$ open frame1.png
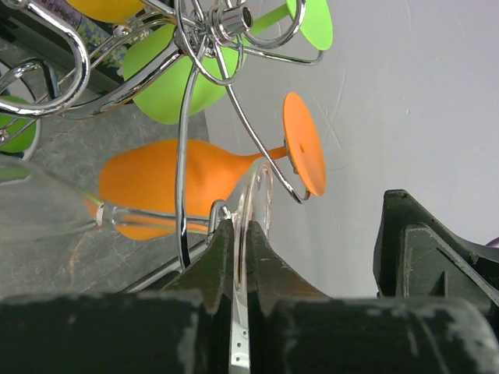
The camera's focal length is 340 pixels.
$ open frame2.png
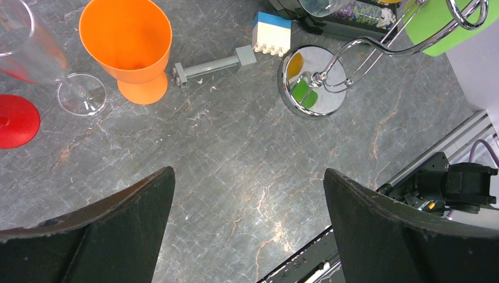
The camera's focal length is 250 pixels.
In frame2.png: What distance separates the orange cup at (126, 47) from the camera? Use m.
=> 0.318 m
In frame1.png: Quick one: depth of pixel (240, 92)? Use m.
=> 0.678 m
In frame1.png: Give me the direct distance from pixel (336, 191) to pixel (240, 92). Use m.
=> 0.273 m
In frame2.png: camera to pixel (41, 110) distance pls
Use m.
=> 0.360 m
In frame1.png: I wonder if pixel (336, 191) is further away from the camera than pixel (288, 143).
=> Yes
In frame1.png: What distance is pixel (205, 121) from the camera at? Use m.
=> 0.673 m
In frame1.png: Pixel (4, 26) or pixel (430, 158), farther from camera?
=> Pixel (430, 158)
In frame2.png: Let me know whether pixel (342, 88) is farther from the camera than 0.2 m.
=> Yes
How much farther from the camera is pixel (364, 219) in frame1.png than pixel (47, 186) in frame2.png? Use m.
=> 0.258 m
